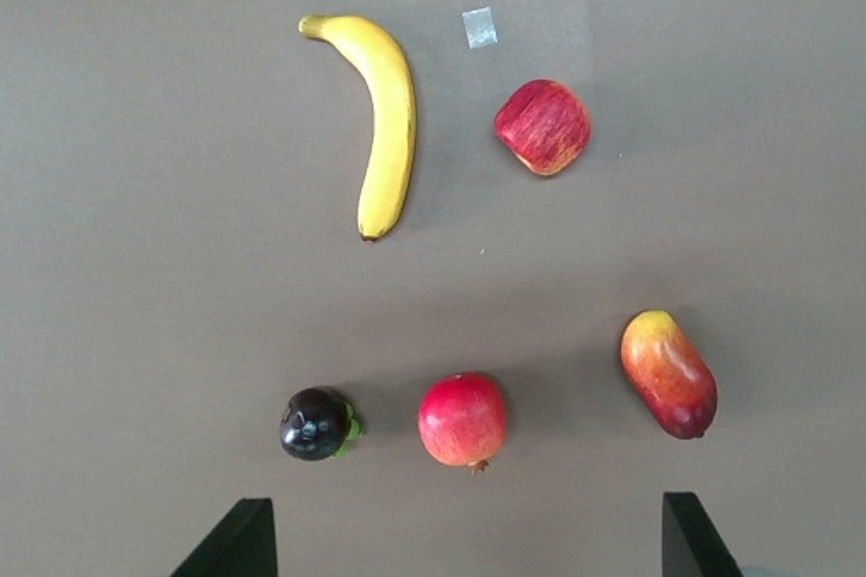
Which side of the apple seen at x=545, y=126 is the midpoint between the apple and the banana, left or right?
Answer:
left
If a robot misplaced the apple onto the banana's location, which direction in the image fixes it, left or right?
Answer:
right
